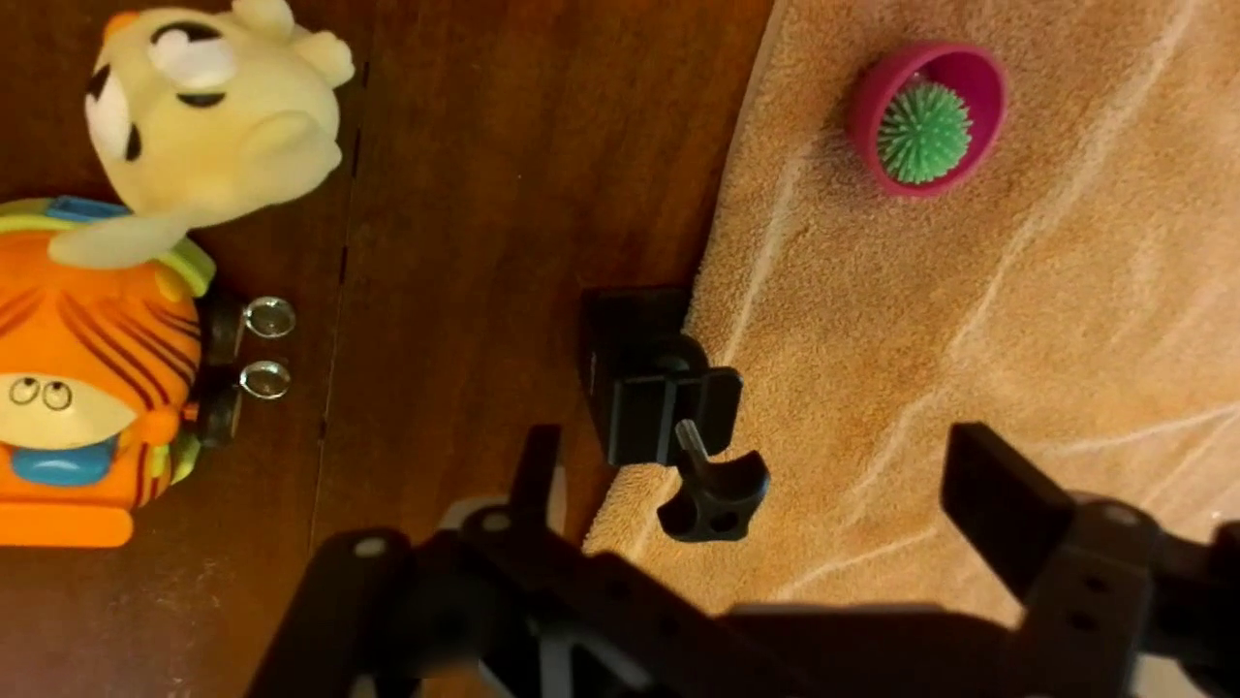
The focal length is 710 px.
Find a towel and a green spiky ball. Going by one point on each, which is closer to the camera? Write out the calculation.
Towel: pixel (1018, 303), depth ≈ 39.0 cm
Green spiky ball: pixel (923, 132), depth ≈ 27.5 cm
Compare the depths: 27.5 < 39.0
Closer: green spiky ball
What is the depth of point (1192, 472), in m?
0.548
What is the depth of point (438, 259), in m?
0.298
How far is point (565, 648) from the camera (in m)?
0.094
